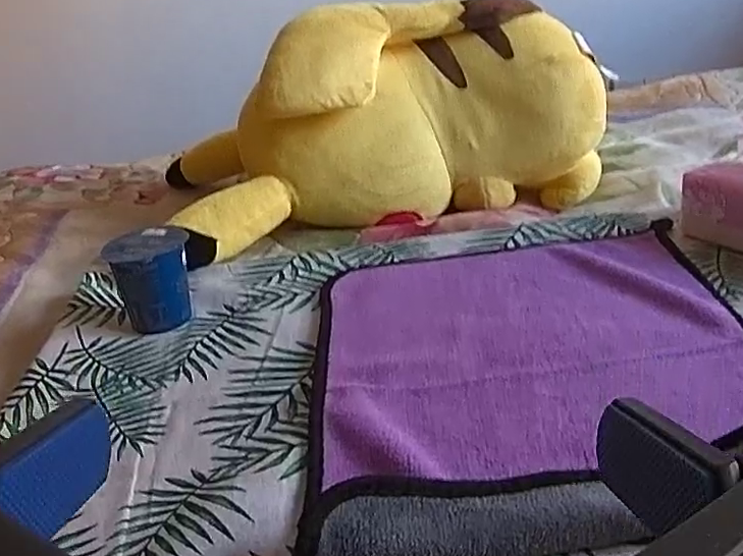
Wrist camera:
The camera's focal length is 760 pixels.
Can you confirm whether the blue cup at <150, 257> is wider than 7 cm?
(A) Yes
(B) No
B
Pick the purple towel at <467, 377> as your reference: is the blue cup at <150, 257> to the left or to the right in the frame?
(A) left
(B) right
A
As the image shows it, is the blue cup at <150, 257> left or right of the large yellow plush toy at <377, 110>?
(A) left
(B) right
A
Relative to where the large yellow plush toy at <377, 110> is, is the purple towel at <467, 377> closer to the lens or farther from it?
(A) closer
(B) farther
A
The purple towel at <467, 377> remains still. In the picture, must the large yellow plush toy at <377, 110> travel down or up to get to it?
(A) up
(B) down
B
